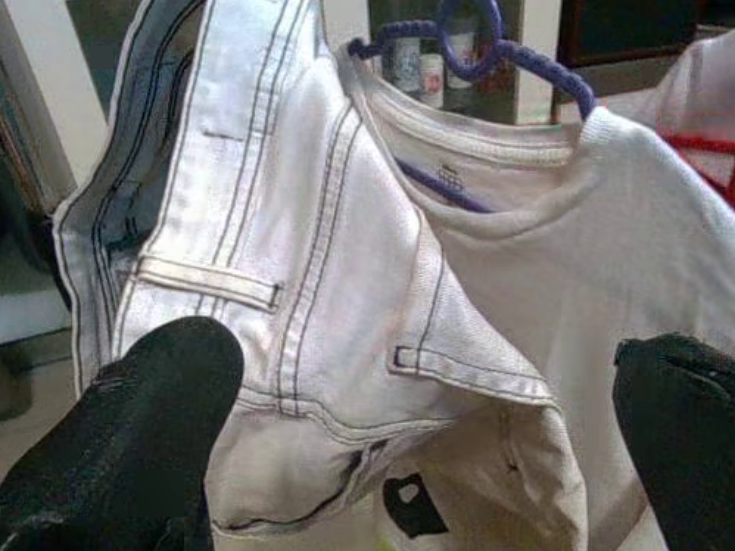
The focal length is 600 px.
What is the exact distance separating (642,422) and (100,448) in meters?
0.078

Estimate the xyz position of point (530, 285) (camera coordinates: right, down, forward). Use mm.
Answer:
(79, 5, 287)

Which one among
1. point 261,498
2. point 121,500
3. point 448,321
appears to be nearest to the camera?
point 121,500

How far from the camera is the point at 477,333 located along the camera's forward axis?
192mm

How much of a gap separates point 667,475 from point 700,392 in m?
0.016

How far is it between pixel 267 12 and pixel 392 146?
119mm

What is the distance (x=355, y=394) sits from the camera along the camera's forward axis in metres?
0.206

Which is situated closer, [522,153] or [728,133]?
[522,153]

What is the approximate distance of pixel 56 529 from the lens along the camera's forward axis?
0.057 m

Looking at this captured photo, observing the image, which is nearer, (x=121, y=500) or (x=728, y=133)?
(x=121, y=500)

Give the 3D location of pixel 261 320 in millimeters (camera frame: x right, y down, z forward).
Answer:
(-37, 16, 212)

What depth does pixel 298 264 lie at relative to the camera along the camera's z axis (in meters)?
0.212

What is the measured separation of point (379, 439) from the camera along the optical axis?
0.217m

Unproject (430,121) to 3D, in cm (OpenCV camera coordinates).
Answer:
(3.3, -7.8, 31.0)

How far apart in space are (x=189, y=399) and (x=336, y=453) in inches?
5.84

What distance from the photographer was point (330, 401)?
0.209 meters

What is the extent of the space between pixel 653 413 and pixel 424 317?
4.13 inches

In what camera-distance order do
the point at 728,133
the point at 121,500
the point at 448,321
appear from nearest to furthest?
the point at 121,500, the point at 448,321, the point at 728,133

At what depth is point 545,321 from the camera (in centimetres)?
28.5

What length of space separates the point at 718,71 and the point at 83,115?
0.723 m

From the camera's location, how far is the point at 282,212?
8.55 inches

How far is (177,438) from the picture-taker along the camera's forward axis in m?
0.078
